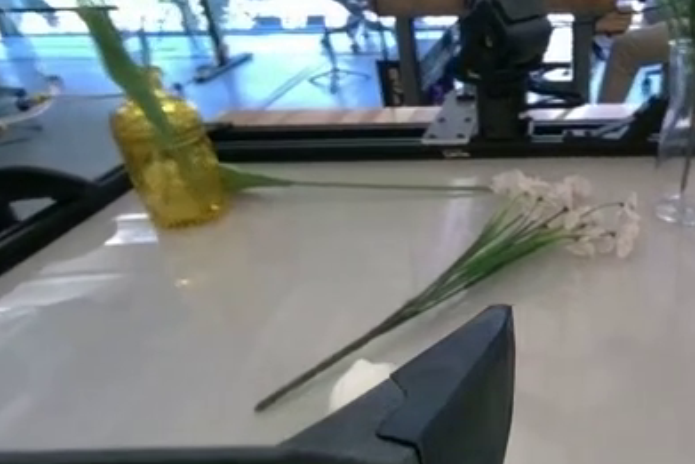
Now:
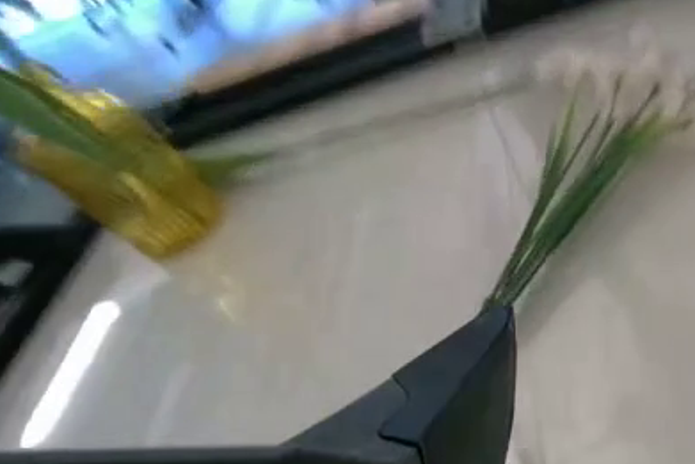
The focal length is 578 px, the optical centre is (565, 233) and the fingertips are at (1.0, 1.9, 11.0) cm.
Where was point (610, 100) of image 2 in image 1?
[533, 207]
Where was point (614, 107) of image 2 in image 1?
[534, 212]
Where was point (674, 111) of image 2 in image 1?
[572, 226]
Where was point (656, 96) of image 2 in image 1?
[564, 214]
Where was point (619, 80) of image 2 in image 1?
[541, 197]
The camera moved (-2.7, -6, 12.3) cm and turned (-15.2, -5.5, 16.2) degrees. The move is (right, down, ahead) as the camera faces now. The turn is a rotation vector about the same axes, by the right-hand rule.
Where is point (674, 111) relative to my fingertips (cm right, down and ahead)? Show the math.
Same point in image 1: (572, 226)
Lens distortion: small
Without the rotation = (572, 226) rotated by (15.2, 5.5, -16.2) degrees = (604, 60)
Disparity in x = 604 - 674 = -70 px
Pixels from centre = 604 - 565 = 39 px
Depth = (focal length * move right - pixels from centre * move ahead) / disparity = (578 * (-2.7) - 39 * 12.3) / (-70) = (-1560.6 - 479.7) / (-70) = -2040.3 / (-70) = 29.1 cm
Right of the camera = (x - centre x) * depth / focal length = (674 - 565) * 29.1 / 578 = 5.5 cm
Down from the camera = (y - centre y) * depth / focal length = (111 - 233) * 29.1 / 578 = -6.1 cm
From the fingertips = (right, down, depth) - fingertips = (5.5, -6.1, 29.1) - (1.0, 1.9, 11.0) = (4.5, -8.0, 18.1) cm
Between the fingers? no
